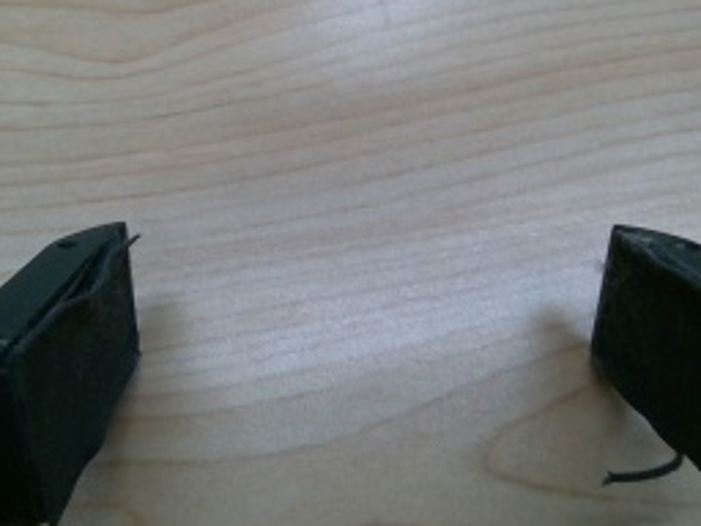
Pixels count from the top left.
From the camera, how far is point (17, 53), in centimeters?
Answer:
15 cm
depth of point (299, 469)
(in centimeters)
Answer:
12 cm
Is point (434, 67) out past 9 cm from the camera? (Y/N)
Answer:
Y
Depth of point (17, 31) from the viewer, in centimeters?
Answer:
15 cm
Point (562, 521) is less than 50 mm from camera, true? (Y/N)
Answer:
N
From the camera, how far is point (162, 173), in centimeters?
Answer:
14 cm
